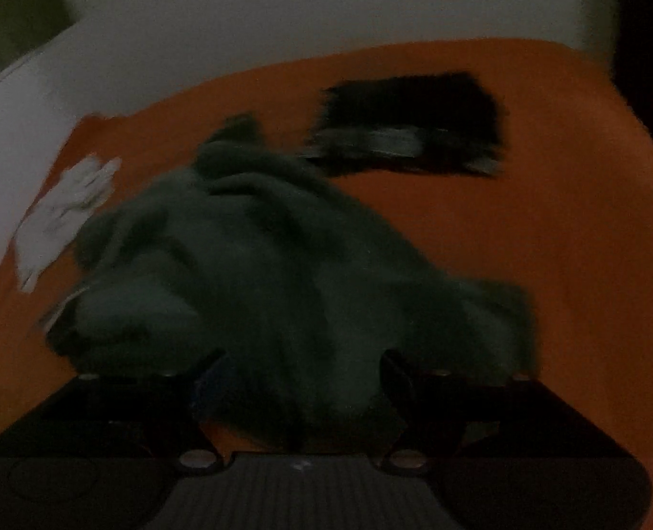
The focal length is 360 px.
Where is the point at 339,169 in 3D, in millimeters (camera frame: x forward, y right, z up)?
(465, 17, 128)

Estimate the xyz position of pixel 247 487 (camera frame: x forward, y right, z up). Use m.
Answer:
(0.049, -0.013, -0.037)

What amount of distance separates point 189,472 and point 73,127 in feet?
4.389

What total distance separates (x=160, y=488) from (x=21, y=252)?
2.843ft

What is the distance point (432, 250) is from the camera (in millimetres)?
358

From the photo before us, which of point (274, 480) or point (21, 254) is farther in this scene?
point (21, 254)

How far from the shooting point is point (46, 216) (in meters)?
0.625

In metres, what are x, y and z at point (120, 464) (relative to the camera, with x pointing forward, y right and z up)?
(0.050, -0.038, -0.036)

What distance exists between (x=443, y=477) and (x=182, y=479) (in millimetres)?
46

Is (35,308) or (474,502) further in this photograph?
(35,308)

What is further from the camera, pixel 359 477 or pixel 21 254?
pixel 21 254

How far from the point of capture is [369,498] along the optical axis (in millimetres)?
47

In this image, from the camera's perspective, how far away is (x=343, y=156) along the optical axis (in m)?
0.475

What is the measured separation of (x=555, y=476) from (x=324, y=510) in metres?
0.042

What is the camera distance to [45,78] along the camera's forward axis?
809mm

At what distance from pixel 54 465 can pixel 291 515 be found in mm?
45

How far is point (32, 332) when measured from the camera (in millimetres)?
454

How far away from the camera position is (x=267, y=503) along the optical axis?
0.151 feet

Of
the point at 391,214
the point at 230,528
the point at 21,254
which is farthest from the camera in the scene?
the point at 21,254

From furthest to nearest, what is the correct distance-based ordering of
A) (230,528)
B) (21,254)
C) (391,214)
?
(21,254), (391,214), (230,528)

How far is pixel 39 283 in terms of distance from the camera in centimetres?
53.8

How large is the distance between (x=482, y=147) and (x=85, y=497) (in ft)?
1.575

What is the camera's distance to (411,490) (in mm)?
49
